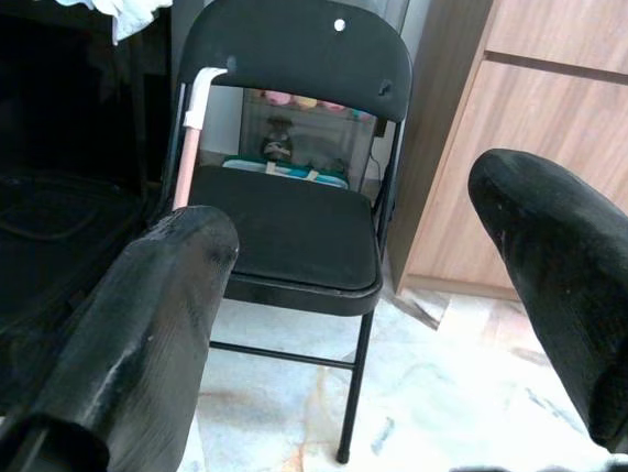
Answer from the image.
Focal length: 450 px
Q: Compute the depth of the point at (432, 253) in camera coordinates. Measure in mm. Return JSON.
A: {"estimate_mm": 1153}
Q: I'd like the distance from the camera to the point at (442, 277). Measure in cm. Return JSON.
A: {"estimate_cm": 120.4}
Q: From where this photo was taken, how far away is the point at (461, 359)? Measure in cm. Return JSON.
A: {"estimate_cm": 108.3}
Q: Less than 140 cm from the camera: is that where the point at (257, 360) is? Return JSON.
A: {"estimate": true}
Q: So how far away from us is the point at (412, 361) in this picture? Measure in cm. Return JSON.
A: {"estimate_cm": 105.4}
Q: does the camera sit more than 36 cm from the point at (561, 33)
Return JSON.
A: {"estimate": true}
